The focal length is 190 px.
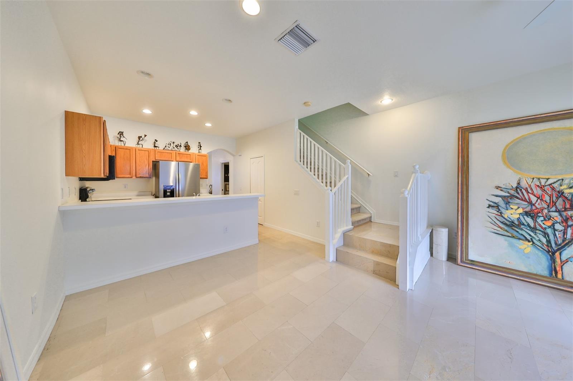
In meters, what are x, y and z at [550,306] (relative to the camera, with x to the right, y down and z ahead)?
(2.81, 1.24, 1.98)

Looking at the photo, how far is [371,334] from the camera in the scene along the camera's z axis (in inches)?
63.7

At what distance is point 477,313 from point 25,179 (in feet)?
13.1

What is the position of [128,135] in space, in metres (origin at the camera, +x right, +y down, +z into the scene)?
(-3.80, -1.33, 4.45)

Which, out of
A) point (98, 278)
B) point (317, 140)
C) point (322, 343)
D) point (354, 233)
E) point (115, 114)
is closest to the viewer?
point (322, 343)

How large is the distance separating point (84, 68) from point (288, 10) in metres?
2.75

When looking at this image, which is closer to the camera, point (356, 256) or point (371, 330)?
point (371, 330)

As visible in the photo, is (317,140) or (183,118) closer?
(183,118)

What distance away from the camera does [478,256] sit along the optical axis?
9.25ft

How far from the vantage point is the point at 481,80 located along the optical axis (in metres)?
2.74

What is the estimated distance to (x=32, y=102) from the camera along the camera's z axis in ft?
4.57

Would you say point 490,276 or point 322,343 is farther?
point 490,276

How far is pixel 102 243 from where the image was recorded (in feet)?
7.83

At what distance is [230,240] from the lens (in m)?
3.61

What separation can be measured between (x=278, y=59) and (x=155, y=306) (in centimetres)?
313

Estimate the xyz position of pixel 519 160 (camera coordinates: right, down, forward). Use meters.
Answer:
(3.22, -0.41, 2.57)

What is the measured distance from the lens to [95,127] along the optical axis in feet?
7.50

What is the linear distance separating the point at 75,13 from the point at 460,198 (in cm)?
515

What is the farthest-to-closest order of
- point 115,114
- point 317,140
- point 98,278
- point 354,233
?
point 317,140, point 115,114, point 354,233, point 98,278

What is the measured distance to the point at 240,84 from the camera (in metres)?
2.85

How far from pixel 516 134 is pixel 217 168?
8314 mm

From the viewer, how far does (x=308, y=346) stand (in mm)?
1496

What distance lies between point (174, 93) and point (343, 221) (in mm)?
3657
